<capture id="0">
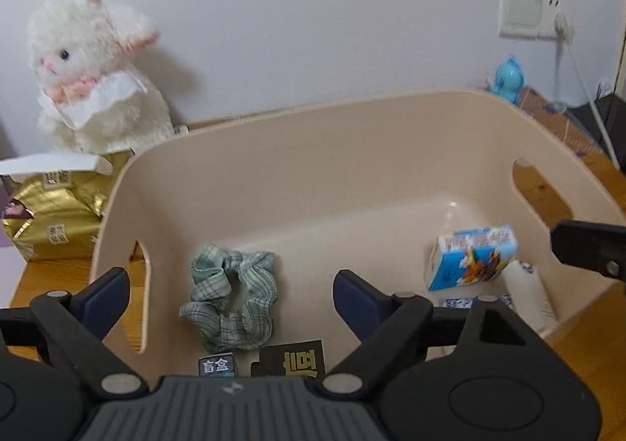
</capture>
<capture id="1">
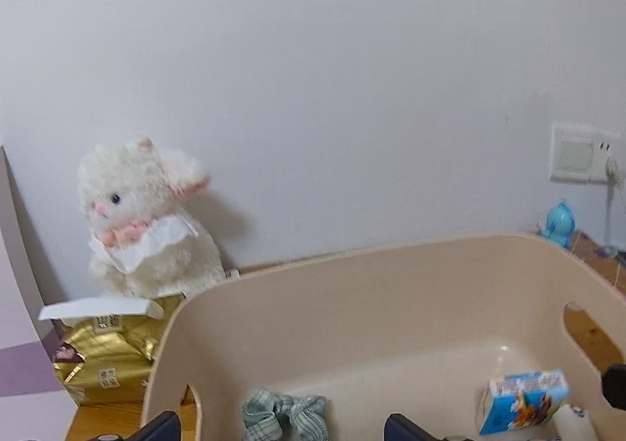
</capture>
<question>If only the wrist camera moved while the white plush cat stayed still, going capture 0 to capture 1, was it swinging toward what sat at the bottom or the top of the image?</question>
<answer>the top</answer>
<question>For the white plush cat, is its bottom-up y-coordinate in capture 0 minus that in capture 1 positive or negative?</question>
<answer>positive</answer>
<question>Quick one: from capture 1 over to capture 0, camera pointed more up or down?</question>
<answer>down</answer>
